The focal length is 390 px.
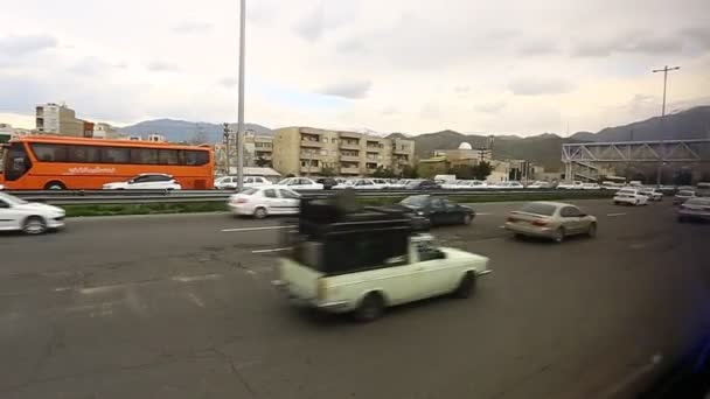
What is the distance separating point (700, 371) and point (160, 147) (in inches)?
1021

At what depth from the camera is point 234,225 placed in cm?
1379

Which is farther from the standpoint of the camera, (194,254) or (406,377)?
(194,254)

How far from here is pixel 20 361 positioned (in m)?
4.04

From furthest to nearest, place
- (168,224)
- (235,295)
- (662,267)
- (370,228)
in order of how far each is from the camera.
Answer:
(168,224) > (662,267) > (235,295) > (370,228)

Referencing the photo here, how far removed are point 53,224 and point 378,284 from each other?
10.8 meters

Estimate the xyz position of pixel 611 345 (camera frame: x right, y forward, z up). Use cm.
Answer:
(315, 476, -180)

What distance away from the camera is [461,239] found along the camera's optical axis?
1248 centimetres

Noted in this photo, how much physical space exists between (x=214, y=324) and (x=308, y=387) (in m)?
2.01

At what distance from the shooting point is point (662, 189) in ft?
33.0

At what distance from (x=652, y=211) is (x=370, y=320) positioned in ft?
82.1

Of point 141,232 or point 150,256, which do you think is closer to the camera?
point 150,256

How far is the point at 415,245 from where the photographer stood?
6043 millimetres

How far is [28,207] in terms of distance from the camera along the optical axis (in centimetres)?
1105

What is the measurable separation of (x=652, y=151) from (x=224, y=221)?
43.0ft

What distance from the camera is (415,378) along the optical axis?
3.93 m

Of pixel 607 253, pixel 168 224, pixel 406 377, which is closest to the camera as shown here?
pixel 406 377

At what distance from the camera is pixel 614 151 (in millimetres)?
9273

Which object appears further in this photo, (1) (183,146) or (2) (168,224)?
(1) (183,146)

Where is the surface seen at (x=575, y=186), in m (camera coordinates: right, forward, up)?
(26.84, 47.31, 1.64)

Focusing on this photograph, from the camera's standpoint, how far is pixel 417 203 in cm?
1496

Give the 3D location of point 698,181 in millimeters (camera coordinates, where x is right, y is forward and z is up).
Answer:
(4431, 5000, 233)

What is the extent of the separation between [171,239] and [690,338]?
35.5 ft
